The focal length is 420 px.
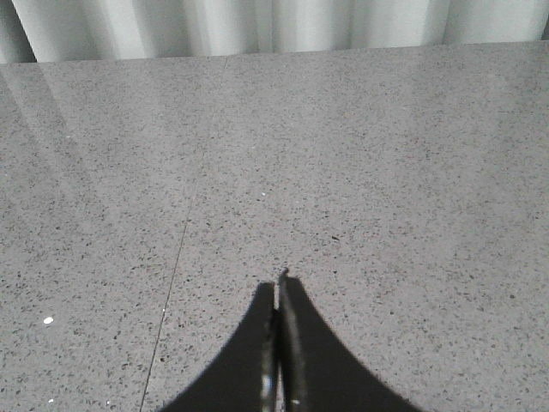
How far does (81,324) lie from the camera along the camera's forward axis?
0.947ft

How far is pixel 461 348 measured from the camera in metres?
0.263

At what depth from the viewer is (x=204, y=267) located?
1.052 ft

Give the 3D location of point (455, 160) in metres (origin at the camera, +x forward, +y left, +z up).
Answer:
(0.402, -0.174, 0.033)

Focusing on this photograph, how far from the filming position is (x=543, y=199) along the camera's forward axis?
1.175 feet

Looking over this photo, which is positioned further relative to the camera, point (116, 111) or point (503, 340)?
point (116, 111)

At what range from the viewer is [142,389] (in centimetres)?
25.4

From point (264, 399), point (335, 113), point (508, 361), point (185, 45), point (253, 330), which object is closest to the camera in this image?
point (264, 399)

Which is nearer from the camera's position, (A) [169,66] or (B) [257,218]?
(B) [257,218]

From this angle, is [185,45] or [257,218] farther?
[185,45]

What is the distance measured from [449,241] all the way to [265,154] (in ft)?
0.622

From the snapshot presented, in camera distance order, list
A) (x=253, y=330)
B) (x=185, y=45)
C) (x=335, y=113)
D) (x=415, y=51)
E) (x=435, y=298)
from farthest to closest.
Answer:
(x=185, y=45) > (x=415, y=51) > (x=335, y=113) > (x=435, y=298) > (x=253, y=330)

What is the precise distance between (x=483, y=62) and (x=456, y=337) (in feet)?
1.377

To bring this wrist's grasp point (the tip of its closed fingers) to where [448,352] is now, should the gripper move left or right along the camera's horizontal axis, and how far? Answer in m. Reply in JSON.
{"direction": "right", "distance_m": 0.106}

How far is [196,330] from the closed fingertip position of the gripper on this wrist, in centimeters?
18.2

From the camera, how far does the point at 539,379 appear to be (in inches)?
9.70

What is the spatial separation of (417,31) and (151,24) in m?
0.371

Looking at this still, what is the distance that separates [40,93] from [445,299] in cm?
53.0

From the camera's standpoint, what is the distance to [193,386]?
0.068m

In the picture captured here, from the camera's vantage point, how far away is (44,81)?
57.6 cm

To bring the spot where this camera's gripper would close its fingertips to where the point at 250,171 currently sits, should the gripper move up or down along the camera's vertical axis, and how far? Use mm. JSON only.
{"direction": "up", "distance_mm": 56}

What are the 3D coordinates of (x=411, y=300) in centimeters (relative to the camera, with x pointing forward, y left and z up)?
(29.0, -9.5, -7.1)

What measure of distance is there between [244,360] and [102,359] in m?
0.232

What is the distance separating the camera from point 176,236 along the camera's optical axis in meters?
0.346

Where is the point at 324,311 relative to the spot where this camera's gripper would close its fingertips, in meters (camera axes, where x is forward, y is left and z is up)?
(0.170, -0.033, -0.046)

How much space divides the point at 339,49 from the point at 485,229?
38.1 cm

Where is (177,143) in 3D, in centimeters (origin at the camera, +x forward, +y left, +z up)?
(44.8, 10.0, 5.5)
